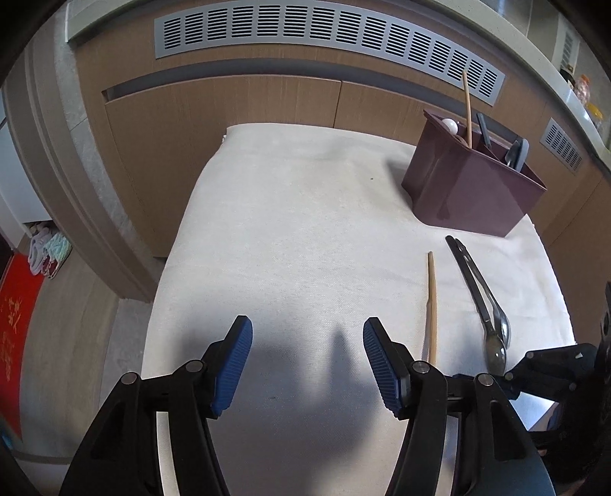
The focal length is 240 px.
Which is at less depth: the point at [233, 428] or the white cloth at [290, 237]? Answer in JSON. Answer: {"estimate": "point at [233, 428]"}
What margin of depth does the point at [245, 158] have over the point at [241, 193], in cm? Answer in JSON. Answer: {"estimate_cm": 4}
Give me the depth of the point at [406, 309]. Measure in cm. Answer in JSON. Answer: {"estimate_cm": 17}
How far from the camera would you say the point at [278, 211] is, in cm? Answer in JSON. Answer: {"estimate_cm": 22}
